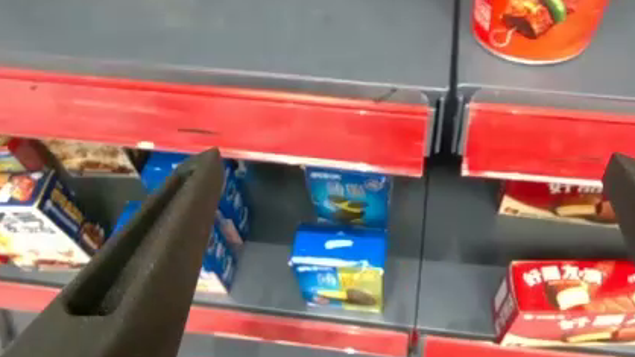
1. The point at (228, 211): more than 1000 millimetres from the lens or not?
no
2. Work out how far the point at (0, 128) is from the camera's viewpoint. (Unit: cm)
31.8 centimetres
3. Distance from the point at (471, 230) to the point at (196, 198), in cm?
55.7 centimetres
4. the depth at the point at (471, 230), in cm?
61.5 centimetres
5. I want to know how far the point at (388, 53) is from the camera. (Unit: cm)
26.3 centimetres
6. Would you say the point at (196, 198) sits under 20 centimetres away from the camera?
yes
